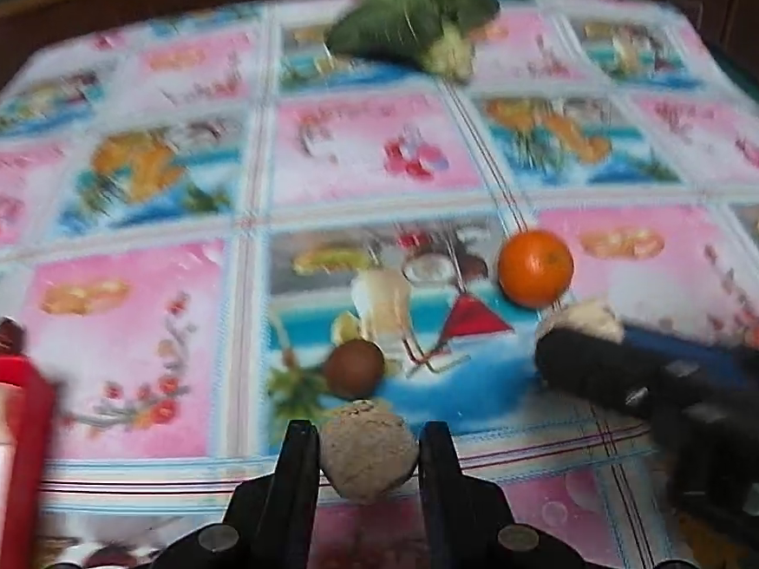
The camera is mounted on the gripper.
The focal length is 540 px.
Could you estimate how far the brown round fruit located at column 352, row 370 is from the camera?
The brown round fruit located at column 352, row 370 sits about 199 millimetres away.
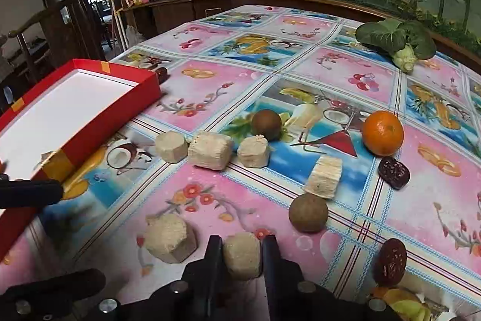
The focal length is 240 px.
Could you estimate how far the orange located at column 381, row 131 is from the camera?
The orange located at column 381, row 131 sits about 148 millimetres away.
